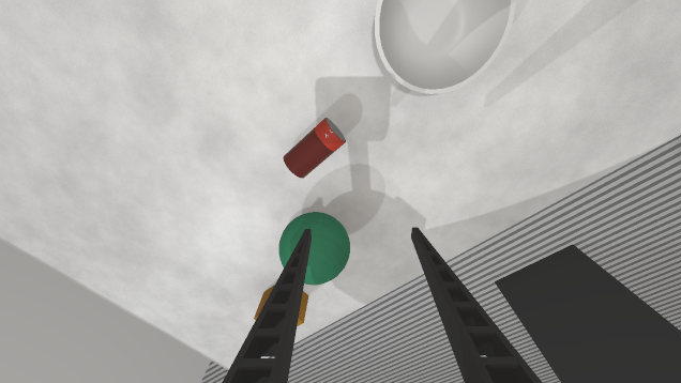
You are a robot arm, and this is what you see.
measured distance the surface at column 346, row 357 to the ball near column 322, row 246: 75.2 inches.
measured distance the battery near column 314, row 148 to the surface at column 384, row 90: 2.9 inches.
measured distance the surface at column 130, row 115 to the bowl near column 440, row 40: 10.4 inches.
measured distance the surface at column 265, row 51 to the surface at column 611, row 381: 55.9 inches.
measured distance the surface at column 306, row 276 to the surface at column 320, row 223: 1.8 inches.
